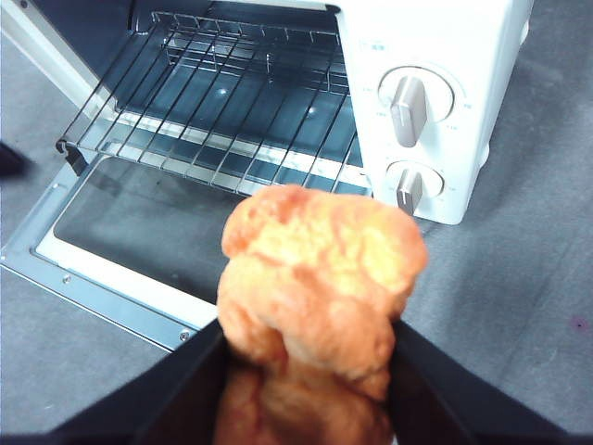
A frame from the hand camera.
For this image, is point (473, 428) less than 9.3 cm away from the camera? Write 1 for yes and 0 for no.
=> 1
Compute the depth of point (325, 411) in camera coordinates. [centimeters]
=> 9.3 cm
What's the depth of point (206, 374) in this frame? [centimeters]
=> 9.3 cm
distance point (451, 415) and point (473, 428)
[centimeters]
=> 0.5 cm
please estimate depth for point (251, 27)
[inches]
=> 16.9 in
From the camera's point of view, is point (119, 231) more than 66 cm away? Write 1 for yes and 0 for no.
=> 0
